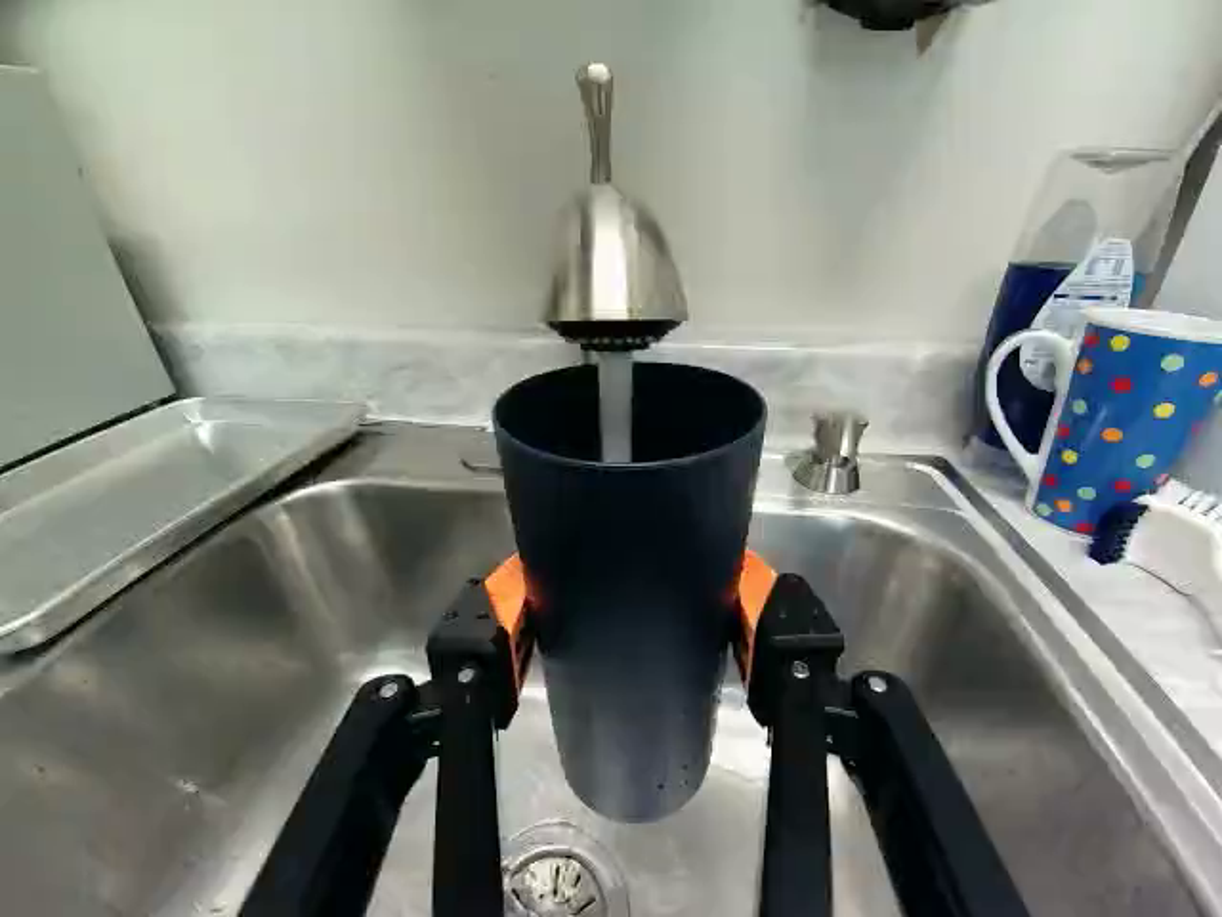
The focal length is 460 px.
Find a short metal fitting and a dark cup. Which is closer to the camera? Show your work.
Short metal fitting: at (833, 453), depth ≈ 36.5 cm
Dark cup: at (631, 595), depth ≈ 11.5 cm
Compare the depths: 11.5 < 36.5
Closer to the camera: dark cup
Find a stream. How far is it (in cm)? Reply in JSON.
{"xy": [615, 404], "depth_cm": 16.2}
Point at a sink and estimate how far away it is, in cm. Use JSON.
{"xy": [289, 614], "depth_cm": 38.2}
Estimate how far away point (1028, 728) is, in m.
0.23
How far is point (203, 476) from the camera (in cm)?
40.2
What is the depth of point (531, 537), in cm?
11.9
